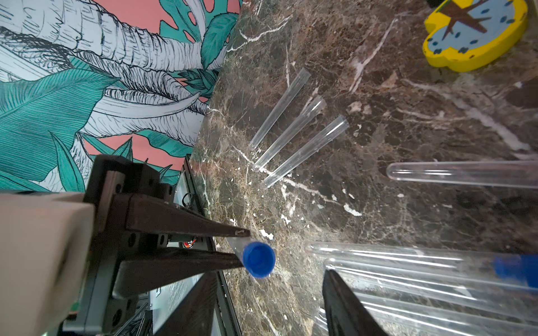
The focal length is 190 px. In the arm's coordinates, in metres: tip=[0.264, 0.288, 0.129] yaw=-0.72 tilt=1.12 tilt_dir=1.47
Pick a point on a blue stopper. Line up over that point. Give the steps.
Blue stopper: pixel (258, 253)
Going straight down, the gripper lands at: (272, 279)
Gap right in the image ≈ -0.002 m
Gap up in the image ≈ 0.011 m
Image right, in the arm's axes = (cos(yaw), sin(yaw)) = (cos(-0.72), sin(-0.72)) = (0.752, -0.659)
Image up, in the arm's axes = (-sin(yaw), cos(yaw)) = (0.659, 0.752)
Move = gap right * image right + gap up * image up = -0.002 * (0.752, -0.659) + 0.011 * (0.659, 0.752) = (0.006, 0.010) m
Goal = tip + move = (0.264, 0.288) + (0.006, 0.010) = (0.270, 0.298) m
Distance to move = sqrt(0.006^2 + 0.010^2) = 0.012 m
Lined up to begin with (within 0.02 m)? 0.012 < 0.02, so yes
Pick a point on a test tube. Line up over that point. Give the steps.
Test tube: pixel (339, 125)
Going straight down, the gripper lands at: (272, 279)
Gap right in the image ≈ -0.001 m
Gap up in the image ≈ 0.130 m
Image right, in the arm's axes = (cos(yaw), sin(yaw)) = (cos(-0.72), sin(-0.72)) = (0.752, -0.659)
Image up, in the arm's axes = (-sin(yaw), cos(yaw)) = (0.659, 0.752)
Move = gap right * image right + gap up * image up = -0.001 * (0.752, -0.659) + 0.130 * (0.659, 0.752) = (0.085, 0.098) m
Goal = tip + move = (0.264, 0.288) + (0.085, 0.098) = (0.349, 0.386) m
Distance to move = sqrt(0.085^2 + 0.098^2) = 0.130 m
Lined up to begin with (within 0.02 m)? 0.130 >= 0.02, so no
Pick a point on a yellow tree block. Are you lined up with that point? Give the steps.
Yellow tree block: pixel (475, 29)
Going straight down, the gripper lands at: (272, 279)
Gap right in the image ≈ 0.105 m
Gap up in the image ≈ 0.144 m
Image right, in the arm's axes = (cos(yaw), sin(yaw)) = (cos(-0.72), sin(-0.72)) = (0.752, -0.659)
Image up, in the arm's axes = (-sin(yaw), cos(yaw)) = (0.659, 0.752)
Move = gap right * image right + gap up * image up = 0.105 * (0.752, -0.659) + 0.144 * (0.659, 0.752) = (0.174, 0.039) m
Goal = tip + move = (0.264, 0.288) + (0.174, 0.039) = (0.438, 0.327) m
Distance to move = sqrt(0.174^2 + 0.039^2) = 0.178 m
Lined up (within 0.02 m)? 0.178 >= 0.02, so no
